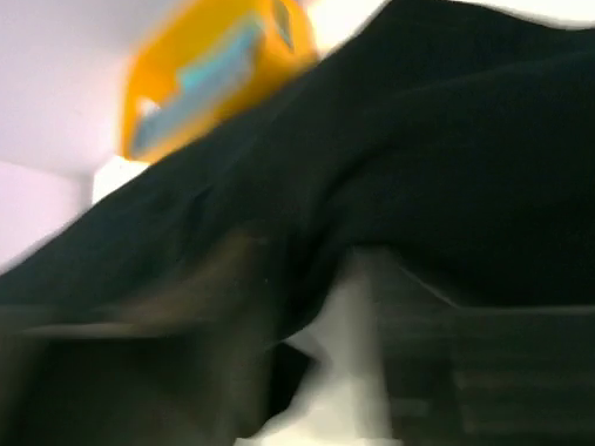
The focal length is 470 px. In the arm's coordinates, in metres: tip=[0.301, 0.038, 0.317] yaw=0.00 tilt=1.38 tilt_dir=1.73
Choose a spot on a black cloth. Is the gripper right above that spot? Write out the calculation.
Black cloth: at (520, 154)
Going straight down, the gripper lands at: (566, 317)
Gap right in the picture ≈ 0.063 m (as if seen from straight overhead; perspective puts the point's pixel left of the landing spot)
Gap up in the picture ≈ 0.011 m
Picture right, in the arm's axes = (cos(yaw), sin(yaw)) = (cos(0.00), sin(0.00)) = (1.000, 0.000)
Picture up, in the arm's axes = (-sin(yaw), cos(yaw)) = (0.000, 1.000)
Move = gap right × picture right + gap up × picture up = 0.063 × (1.000, 0.000) + 0.011 × (0.000, 1.000) = (0.063, 0.011) m
Goal = tip + move = (0.301, 0.038) + (0.063, 0.011) = (0.364, 0.049) m
Length of the move = √(0.063² + 0.011²) = 0.064 m
Lined up (within 0.02 m)? 0.064 ≥ 0.02, so no
